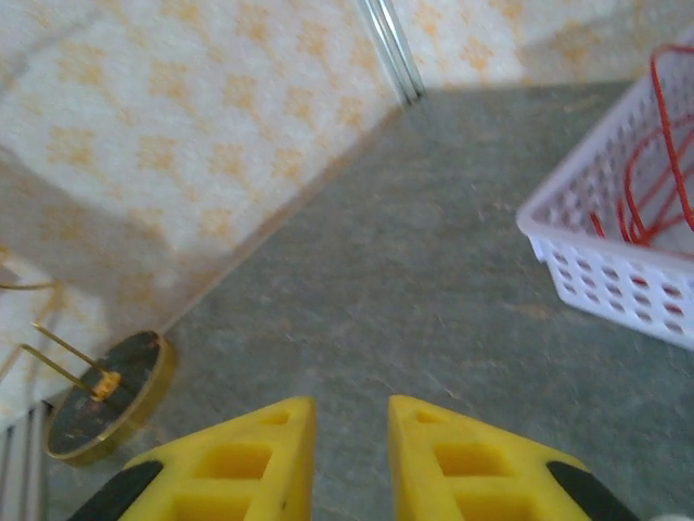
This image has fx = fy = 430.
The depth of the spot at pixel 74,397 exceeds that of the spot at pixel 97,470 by 7.8 cm.
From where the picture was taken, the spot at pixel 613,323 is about 26.6 cm away.
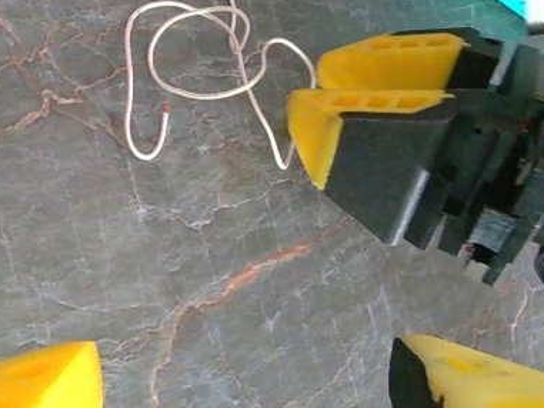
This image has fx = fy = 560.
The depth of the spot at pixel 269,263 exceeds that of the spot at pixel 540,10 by 8.0 cm.
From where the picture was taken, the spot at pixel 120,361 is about 20.1 cm away.
